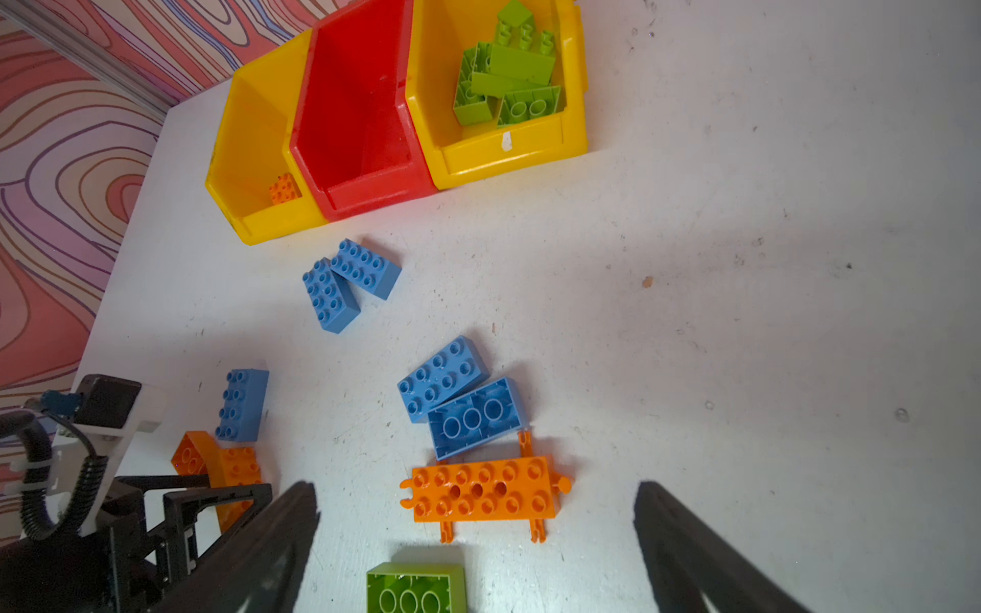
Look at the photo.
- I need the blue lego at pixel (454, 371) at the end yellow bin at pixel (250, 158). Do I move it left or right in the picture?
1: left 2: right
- 1
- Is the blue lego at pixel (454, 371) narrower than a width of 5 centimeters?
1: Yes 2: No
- 1
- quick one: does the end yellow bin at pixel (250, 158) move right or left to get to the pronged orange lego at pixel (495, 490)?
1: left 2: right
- 2
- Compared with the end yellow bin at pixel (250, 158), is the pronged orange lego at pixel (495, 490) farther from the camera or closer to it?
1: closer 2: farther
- 1
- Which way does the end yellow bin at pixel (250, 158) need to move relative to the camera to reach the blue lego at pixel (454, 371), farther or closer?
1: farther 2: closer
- 2
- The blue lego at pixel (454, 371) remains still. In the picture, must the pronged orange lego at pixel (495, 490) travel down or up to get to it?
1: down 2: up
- 2
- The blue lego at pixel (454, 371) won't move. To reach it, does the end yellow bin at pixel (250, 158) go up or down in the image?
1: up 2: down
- 2
